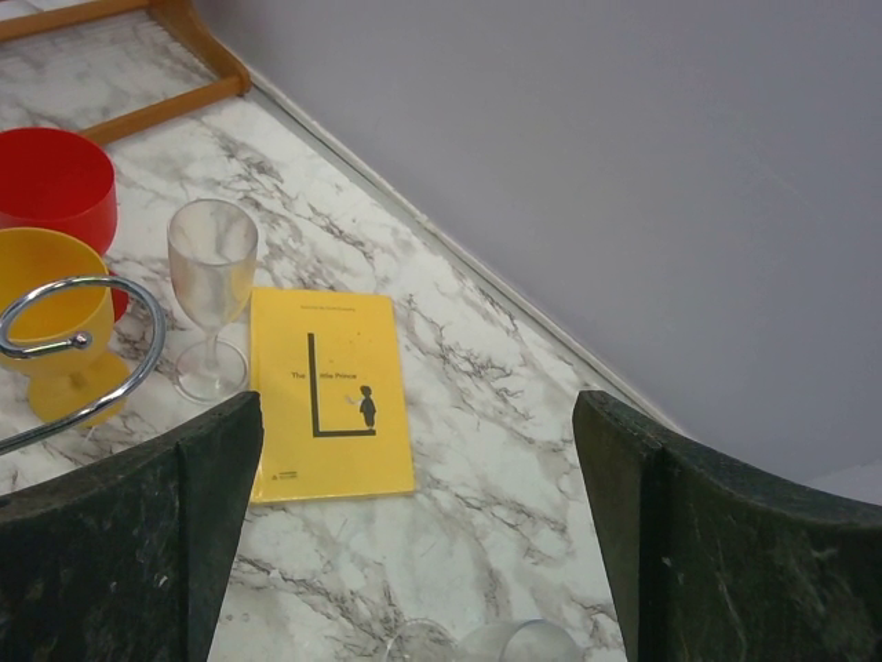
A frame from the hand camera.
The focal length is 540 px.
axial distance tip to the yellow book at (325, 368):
23.5 cm.
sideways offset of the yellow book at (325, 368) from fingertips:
10.6 cm left.
